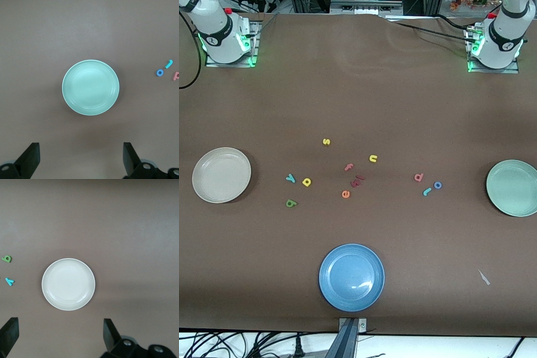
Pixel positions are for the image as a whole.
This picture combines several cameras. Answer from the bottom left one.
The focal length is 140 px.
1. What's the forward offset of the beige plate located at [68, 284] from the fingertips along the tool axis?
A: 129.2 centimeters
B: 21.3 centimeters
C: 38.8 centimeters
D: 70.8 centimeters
C
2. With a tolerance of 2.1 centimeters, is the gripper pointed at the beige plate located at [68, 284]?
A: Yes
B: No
B
